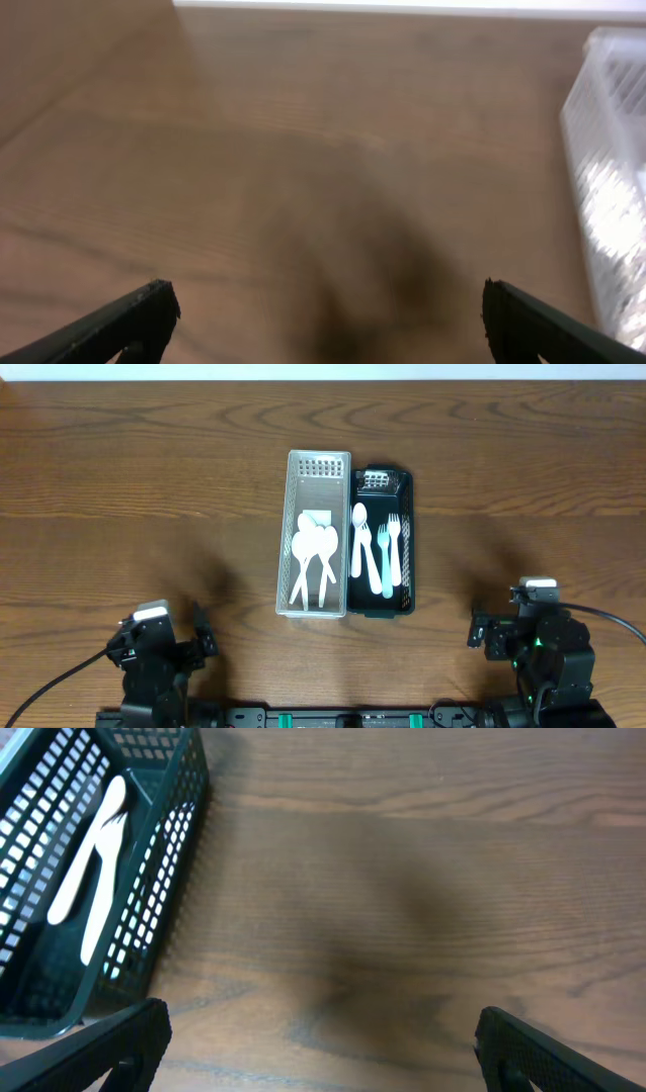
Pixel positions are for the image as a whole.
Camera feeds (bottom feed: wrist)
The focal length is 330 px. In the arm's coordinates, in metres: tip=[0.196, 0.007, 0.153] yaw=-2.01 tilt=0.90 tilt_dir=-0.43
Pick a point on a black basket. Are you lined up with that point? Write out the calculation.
Black basket: at (162, 849)
Where the gripper would land if it went straight down: (322, 1056)
Offset right in the image ≈ -0.127 m
Offset up in the image ≈ 0.146 m
Image right, in the arm's axes = (cos(yaw), sin(yaw)) = (cos(-2.01), sin(-2.01)) = (-0.425, -0.905)
Image up, in the arm's axes = (-sin(yaw), cos(yaw)) = (0.905, -0.425)
Move = offset right × image right + offset up × image up = -0.127 × (-0.425, -0.905) + 0.146 × (0.905, -0.425) = (0.186, 0.053) m
New position = tip + move = (0.196, 0.007) + (0.186, 0.053) = (0.382, 0.060) m
Distance to move = √(0.186² + 0.053²) = 0.193 m
Lined up (within 0.02 m)? 0.193 ≥ 0.02, so no
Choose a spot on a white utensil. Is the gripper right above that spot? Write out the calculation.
White utensil: at (92, 839)
Where the gripper would land if it went straight down: (322, 1056)
Offset right in the image ≈ -0.224 m
Offset up in the image ≈ 0.187 m
Image right, in the arm's axes = (cos(yaw), sin(yaw)) = (cos(-2.01), sin(-2.01)) = (-0.425, -0.905)
Image up, in the arm's axes = (-sin(yaw), cos(yaw)) = (0.905, -0.425)
Move = offset right × image right + offset up × image up = -0.224 × (-0.425, -0.905) + 0.187 × (0.905, -0.425) = (0.264, 0.123) m
New position = tip + move = (0.196, 0.007) + (0.264, 0.123) = (0.460, 0.130) m
Distance to move = √(0.264² + 0.123²) = 0.291 m
Lined up (within 0.02 m)? 0.291 ≥ 0.02, so no
